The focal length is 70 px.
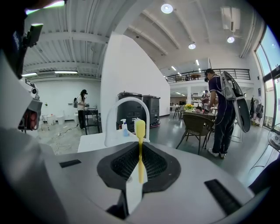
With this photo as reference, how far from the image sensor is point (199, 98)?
161.94 inches

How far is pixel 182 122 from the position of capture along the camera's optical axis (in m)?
2.618

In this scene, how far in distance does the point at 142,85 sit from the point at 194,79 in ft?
16.585

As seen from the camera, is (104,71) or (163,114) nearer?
(104,71)

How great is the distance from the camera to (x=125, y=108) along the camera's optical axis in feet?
4.808

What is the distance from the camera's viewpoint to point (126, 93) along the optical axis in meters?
1.415

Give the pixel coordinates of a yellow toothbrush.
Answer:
(140, 145)

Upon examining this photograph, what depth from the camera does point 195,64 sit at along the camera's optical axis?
15.383ft

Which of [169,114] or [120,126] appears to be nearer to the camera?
[120,126]

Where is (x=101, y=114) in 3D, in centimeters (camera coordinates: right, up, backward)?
(-68.8, -7.4, -107.3)

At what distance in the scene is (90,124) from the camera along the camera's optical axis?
197.8 centimetres

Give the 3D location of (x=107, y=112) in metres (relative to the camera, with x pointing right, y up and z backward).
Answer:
(-0.575, -0.035, -1.091)

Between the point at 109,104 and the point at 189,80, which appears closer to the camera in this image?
the point at 109,104

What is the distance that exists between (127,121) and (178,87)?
5.488 metres

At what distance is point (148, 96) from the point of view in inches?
78.76

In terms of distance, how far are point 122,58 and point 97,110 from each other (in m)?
1.914

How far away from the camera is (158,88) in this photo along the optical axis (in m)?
3.161

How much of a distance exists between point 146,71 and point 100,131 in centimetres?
292.8
